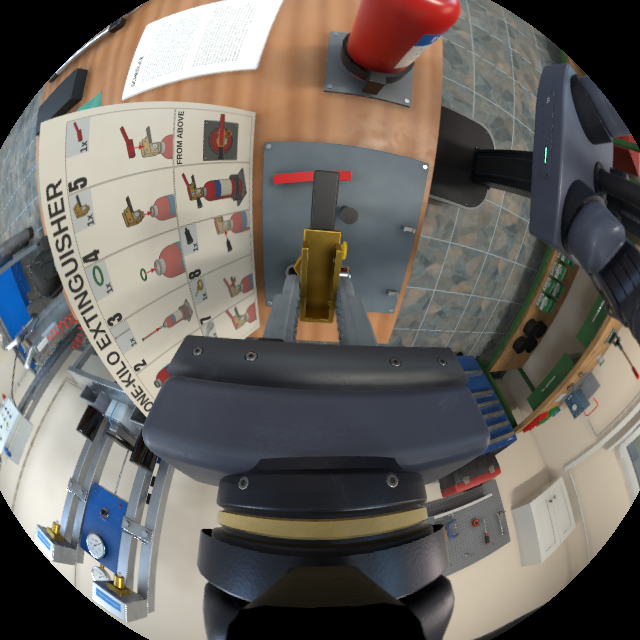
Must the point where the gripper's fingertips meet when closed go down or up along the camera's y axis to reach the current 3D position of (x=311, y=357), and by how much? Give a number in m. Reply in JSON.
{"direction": "down", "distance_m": 0.037}

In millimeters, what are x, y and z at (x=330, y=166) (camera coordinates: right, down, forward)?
(16, -237, 281)

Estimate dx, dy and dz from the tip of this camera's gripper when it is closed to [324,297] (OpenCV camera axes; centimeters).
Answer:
(0.5, 0.7, 0.5)

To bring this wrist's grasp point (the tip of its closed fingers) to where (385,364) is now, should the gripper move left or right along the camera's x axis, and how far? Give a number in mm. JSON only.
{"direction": "right", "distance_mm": 24}

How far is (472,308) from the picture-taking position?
1.421m

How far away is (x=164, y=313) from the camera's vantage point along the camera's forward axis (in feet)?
0.810

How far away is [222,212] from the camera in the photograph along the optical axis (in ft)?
0.894

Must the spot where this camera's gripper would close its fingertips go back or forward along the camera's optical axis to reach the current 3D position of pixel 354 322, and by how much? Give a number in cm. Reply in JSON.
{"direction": "back", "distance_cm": 5.0}

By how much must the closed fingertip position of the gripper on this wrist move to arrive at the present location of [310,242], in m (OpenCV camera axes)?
(-0.005, -0.028, -0.021)

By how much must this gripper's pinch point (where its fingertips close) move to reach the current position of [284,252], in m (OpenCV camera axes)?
(-0.061, -0.095, 0.206)

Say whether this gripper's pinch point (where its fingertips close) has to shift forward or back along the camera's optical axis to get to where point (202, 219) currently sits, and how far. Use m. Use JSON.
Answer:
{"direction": "forward", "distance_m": 0.086}

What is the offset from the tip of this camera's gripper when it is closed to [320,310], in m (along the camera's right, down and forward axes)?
(0.002, 0.016, 0.009)

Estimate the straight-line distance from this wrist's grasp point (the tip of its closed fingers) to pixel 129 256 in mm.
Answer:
221

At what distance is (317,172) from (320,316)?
105 mm

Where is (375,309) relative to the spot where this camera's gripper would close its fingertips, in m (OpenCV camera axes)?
(0.117, 0.002, 0.282)

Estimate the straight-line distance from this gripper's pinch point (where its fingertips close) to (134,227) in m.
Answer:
0.221

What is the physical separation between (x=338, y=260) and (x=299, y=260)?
2.51 inches

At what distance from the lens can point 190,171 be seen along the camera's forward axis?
7.71 inches

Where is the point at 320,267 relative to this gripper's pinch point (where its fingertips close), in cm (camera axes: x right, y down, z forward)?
(0.2, -1.3, -1.0)
